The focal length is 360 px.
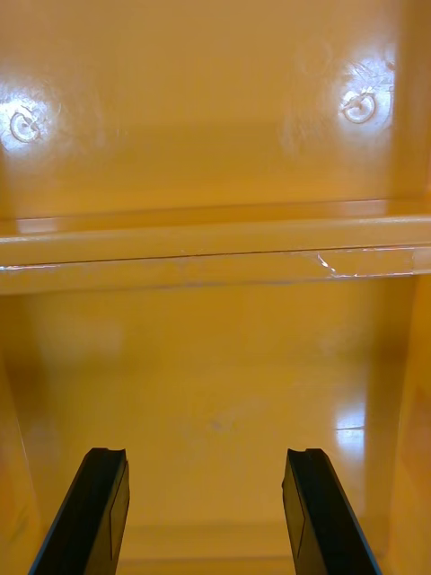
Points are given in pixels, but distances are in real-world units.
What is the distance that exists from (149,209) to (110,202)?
1.01 inches

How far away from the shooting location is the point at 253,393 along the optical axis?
26.9 centimetres

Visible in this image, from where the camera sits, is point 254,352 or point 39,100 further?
point 254,352

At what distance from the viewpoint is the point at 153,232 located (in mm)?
173

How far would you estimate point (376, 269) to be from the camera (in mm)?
177

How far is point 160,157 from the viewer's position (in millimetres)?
224

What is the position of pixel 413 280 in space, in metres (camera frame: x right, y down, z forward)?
(0.142, -0.005, 0.243)

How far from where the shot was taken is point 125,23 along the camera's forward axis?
0.20 meters

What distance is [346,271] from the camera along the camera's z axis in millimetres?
178

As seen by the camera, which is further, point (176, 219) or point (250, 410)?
point (250, 410)

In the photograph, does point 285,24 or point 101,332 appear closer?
point 285,24

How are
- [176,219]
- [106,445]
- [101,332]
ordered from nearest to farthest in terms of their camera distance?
[176,219] → [101,332] → [106,445]

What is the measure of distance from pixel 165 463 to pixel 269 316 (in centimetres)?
14.9

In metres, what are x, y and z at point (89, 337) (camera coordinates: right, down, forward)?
(-0.086, 0.037, 0.258)

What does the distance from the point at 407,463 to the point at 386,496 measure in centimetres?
4.3

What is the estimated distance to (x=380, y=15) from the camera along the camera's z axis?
0.20m

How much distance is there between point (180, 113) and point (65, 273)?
12.0cm

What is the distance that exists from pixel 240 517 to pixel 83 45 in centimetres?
36.8

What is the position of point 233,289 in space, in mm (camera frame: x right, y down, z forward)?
(18, 2, 247)

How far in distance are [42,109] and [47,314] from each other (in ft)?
0.44

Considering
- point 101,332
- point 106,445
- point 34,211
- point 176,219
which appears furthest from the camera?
point 106,445

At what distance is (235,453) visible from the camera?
28.3 centimetres

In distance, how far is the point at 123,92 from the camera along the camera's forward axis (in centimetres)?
21.4
